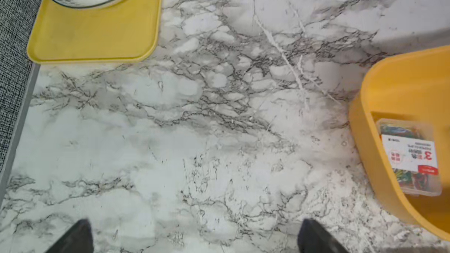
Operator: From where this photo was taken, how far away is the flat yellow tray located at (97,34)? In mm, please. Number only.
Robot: 400
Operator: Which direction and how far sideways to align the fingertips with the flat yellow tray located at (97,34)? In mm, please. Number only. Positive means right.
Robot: -151
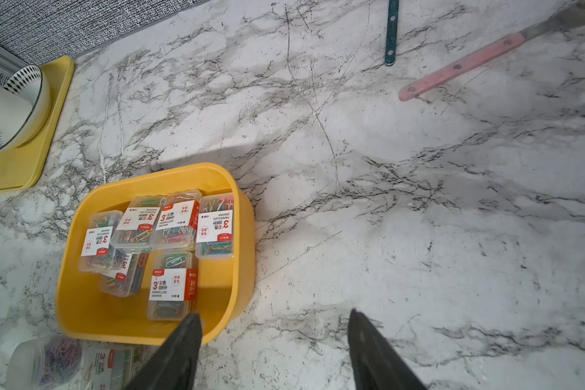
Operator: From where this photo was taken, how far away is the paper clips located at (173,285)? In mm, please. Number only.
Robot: 277
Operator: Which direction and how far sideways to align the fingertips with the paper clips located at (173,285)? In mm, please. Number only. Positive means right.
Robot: -118
